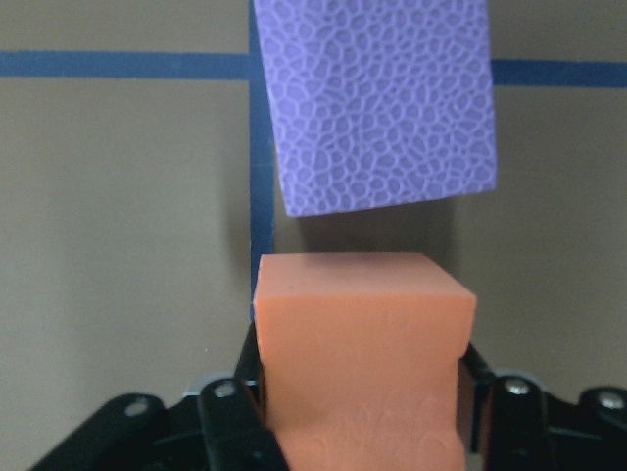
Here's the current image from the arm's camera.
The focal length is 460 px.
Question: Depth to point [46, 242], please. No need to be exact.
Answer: about 189 millimetres

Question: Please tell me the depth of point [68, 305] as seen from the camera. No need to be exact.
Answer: about 195 millimetres

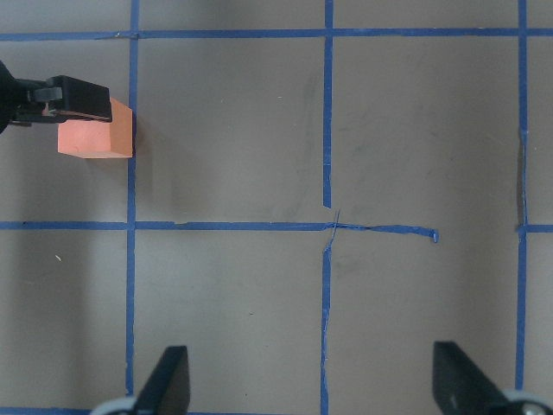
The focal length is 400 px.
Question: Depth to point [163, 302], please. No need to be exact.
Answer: about 492 millimetres

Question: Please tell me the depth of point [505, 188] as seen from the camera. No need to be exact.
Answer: about 479 millimetres

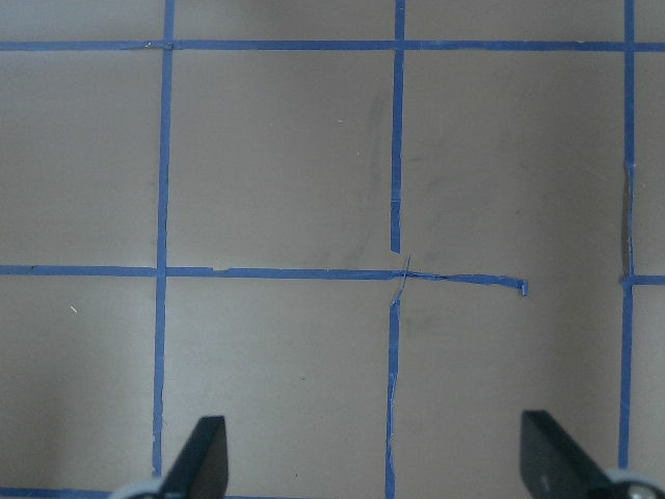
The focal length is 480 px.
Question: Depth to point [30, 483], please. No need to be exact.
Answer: about 499 millimetres

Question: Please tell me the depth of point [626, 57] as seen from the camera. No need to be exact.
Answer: about 484 millimetres

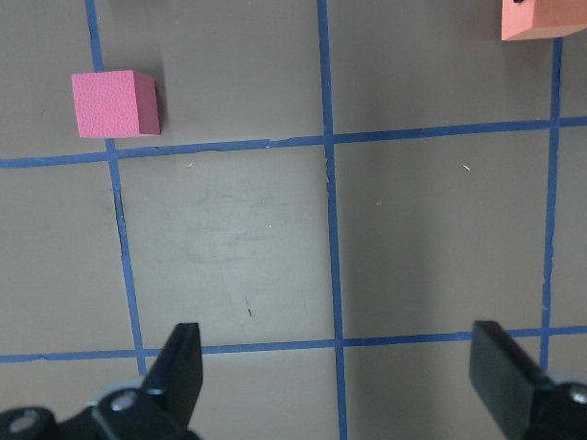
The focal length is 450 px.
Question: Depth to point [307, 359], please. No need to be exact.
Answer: about 529 millimetres

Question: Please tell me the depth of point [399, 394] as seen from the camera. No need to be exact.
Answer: about 532 millimetres

